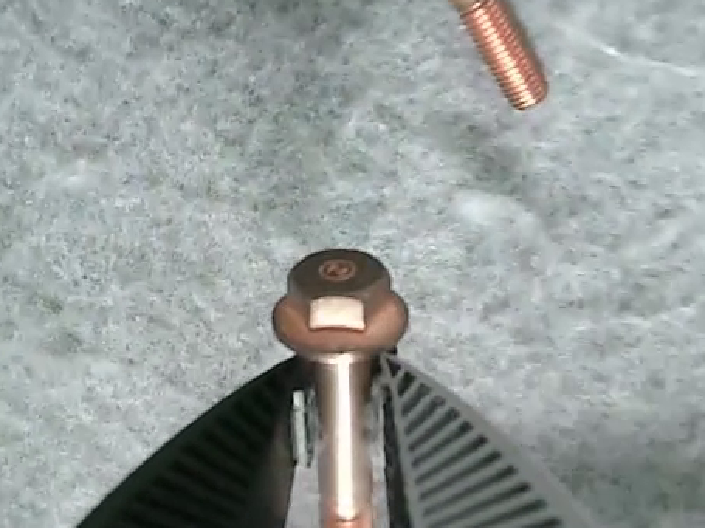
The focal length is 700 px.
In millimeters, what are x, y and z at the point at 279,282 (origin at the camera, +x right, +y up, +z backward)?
(-20, -5, -191)

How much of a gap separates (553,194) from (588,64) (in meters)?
0.032

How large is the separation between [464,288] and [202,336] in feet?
0.248

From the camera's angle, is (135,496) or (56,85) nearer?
(135,496)

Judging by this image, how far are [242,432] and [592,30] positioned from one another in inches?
4.61

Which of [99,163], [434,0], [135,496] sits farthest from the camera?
[99,163]

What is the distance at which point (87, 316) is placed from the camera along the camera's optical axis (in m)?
0.199

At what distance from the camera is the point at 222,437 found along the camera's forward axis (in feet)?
0.352

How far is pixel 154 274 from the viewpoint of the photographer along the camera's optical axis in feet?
0.630

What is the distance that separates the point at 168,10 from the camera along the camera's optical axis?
161mm

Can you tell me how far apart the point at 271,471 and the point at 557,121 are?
108 mm

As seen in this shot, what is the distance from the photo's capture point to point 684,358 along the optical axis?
19.5cm

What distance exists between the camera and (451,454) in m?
0.100

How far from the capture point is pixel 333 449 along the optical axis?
11.8 centimetres

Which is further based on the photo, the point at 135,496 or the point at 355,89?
the point at 355,89

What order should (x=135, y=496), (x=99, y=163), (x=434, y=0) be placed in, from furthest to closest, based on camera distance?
(x=99, y=163) → (x=434, y=0) → (x=135, y=496)

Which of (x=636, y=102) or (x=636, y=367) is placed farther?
(x=636, y=367)

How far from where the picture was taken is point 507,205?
17.8 centimetres

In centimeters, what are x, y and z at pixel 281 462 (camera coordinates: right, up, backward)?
(-1.2, -3.2, -11.3)

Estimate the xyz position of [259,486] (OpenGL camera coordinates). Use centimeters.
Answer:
(-1.3, -3.2, -10.0)

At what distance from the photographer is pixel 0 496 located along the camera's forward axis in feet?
0.768

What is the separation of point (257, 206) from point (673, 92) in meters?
0.103

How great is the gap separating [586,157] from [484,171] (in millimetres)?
25
